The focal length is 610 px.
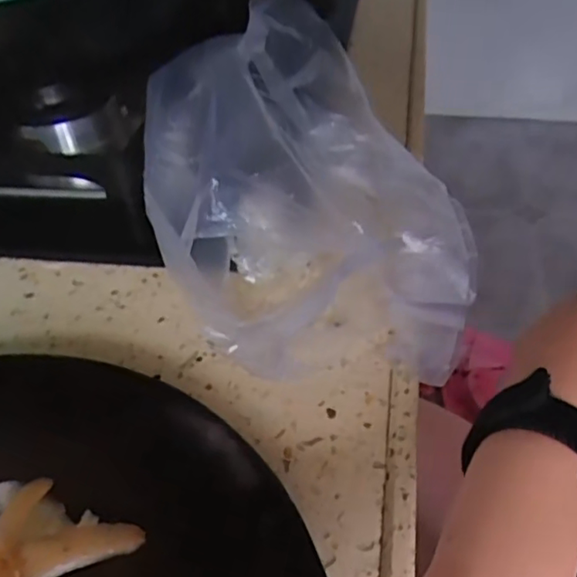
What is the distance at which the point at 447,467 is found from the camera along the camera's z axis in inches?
26.22

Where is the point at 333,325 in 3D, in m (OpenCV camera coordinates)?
(0.028, 0.023, 0.381)

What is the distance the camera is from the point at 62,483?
268 millimetres

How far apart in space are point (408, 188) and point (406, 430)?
139 millimetres

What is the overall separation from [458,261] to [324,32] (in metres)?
0.14

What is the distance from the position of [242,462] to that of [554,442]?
130 millimetres

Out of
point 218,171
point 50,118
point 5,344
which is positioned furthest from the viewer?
point 50,118

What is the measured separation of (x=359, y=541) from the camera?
0.28 meters

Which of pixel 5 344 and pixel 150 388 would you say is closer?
pixel 150 388

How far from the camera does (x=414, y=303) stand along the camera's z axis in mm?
351

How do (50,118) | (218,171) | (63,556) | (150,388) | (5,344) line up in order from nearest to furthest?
(63,556)
(218,171)
(150,388)
(5,344)
(50,118)

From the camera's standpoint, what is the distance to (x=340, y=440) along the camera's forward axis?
0.32 m

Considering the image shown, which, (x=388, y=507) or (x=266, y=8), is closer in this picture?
(x=388, y=507)

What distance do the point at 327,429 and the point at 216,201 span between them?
5.44 inches

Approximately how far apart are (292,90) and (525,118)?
214.3 centimetres

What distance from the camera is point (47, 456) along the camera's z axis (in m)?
0.28

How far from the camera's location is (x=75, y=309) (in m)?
0.41

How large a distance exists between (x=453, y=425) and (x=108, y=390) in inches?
18.21

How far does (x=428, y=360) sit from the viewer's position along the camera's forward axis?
341 mm

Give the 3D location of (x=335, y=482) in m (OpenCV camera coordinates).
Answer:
(0.024, 0.097, 0.303)

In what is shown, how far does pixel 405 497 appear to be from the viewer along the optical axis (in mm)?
290

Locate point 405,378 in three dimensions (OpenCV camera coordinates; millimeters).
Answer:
(66, 51, 340)

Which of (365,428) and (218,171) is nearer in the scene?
(218,171)
